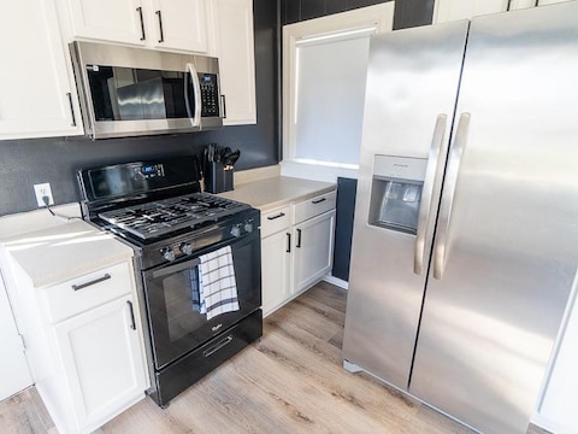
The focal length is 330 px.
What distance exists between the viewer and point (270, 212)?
7.11ft

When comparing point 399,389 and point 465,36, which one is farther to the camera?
point 399,389

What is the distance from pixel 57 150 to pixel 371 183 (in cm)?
167

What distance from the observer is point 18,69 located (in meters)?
1.34

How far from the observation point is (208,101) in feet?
6.59

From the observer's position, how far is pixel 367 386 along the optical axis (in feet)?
6.35

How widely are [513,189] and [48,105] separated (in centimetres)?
198

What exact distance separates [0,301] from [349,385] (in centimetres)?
195

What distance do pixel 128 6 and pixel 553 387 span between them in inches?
109

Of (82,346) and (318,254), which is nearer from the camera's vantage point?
(82,346)

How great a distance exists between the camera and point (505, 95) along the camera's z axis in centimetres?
127

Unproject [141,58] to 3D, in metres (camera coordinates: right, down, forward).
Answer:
(-0.75, -0.80, 1.64)

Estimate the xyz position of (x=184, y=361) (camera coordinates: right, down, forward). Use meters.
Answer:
(-0.56, 0.77, 1.74)

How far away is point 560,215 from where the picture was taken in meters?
1.27

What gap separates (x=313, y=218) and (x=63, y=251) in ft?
5.53

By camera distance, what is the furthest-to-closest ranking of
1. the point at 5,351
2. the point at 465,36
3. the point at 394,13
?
1. the point at 394,13
2. the point at 5,351
3. the point at 465,36

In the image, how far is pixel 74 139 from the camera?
5.74ft

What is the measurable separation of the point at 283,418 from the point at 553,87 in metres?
1.81

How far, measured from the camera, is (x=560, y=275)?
1.31m

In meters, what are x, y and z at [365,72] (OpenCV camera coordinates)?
(0.55, -1.05, 2.47)

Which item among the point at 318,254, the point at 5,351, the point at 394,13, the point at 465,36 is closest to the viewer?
the point at 465,36

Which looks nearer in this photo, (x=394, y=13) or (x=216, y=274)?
(x=216, y=274)

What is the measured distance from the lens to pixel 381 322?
5.94ft
